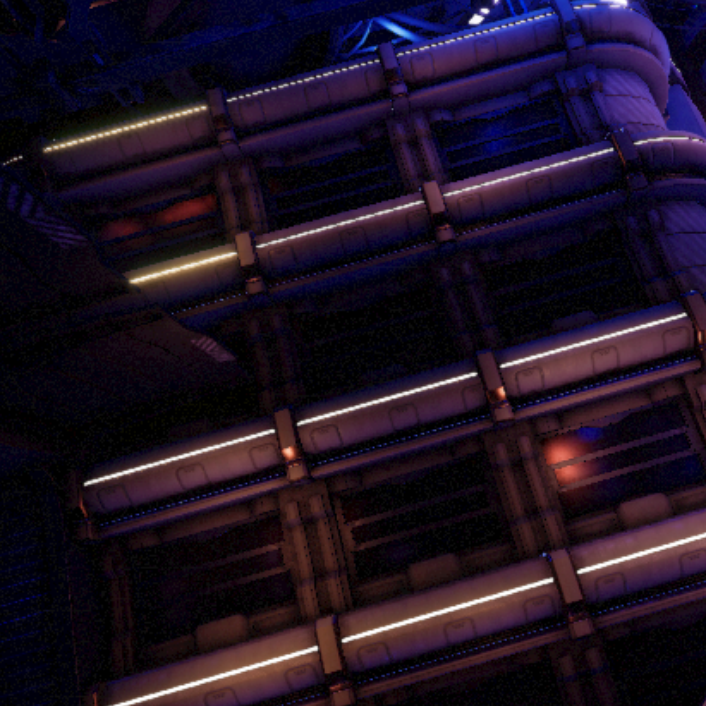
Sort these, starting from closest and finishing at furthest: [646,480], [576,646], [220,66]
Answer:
[576,646], [646,480], [220,66]

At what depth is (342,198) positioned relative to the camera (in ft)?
52.1

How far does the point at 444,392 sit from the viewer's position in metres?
12.3

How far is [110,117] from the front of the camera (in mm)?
38676

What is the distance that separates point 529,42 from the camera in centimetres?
1517

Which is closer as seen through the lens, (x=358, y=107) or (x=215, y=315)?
(x=215, y=315)

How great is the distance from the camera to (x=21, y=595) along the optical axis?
12660 millimetres

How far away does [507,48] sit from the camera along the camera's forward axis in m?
15.2

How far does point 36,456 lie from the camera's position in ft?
40.5

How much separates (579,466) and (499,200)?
22.6 ft

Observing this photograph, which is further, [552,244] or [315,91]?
[315,91]

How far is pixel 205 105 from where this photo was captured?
635 inches

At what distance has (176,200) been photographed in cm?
1676

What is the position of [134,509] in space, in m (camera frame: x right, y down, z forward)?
(-4.91, 3.64, 13.25)

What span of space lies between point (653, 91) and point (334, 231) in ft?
38.1

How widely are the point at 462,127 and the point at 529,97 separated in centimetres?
211

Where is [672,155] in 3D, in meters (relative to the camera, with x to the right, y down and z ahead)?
(8.20, -5.05, 13.41)

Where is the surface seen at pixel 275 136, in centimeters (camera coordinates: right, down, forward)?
(-197, -585, 1587)

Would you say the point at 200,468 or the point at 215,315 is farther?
the point at 215,315

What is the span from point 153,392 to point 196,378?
101cm

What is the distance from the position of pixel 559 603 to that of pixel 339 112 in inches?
534

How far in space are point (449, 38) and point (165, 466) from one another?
1337 centimetres

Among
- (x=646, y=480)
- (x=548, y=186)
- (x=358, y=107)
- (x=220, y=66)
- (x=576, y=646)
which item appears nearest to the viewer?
(x=576, y=646)
